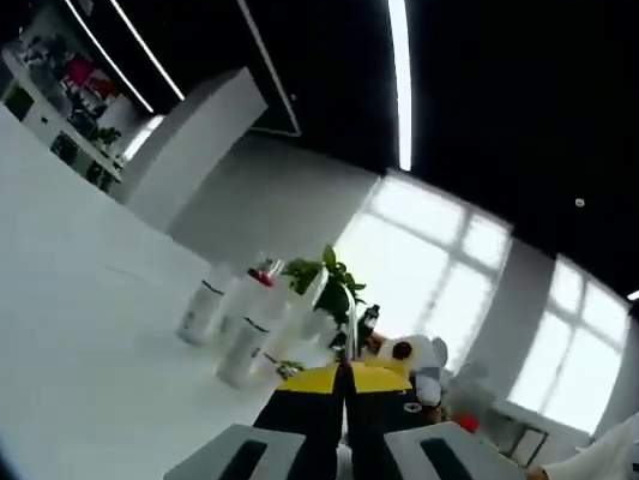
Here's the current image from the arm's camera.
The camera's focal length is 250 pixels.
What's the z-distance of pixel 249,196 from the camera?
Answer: It's about 319.6 cm away.
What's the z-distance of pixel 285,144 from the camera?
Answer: It's about 345.5 cm away.
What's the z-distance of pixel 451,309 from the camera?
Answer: It's about 213.2 cm away.
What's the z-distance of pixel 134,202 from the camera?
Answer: It's about 208.3 cm away.
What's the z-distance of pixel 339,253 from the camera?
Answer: It's about 264.1 cm away.
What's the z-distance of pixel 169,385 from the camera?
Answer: It's about 17.0 cm away.
